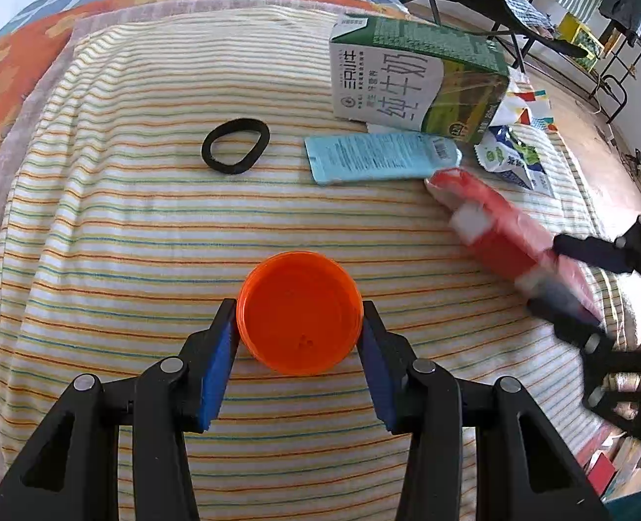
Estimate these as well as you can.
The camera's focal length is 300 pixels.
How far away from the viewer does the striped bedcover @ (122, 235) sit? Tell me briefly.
It's 5.0 inches away.
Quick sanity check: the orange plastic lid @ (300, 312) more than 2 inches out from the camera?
yes
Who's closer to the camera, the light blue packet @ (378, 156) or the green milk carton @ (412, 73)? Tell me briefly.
The green milk carton is nearer.
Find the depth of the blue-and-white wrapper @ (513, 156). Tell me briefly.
Depth: 7.6 inches.
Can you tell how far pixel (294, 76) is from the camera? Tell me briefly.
About 7.7 inches from the camera.
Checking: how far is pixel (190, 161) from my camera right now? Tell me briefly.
Its depth is about 5.9 inches.
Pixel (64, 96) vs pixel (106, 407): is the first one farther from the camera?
yes
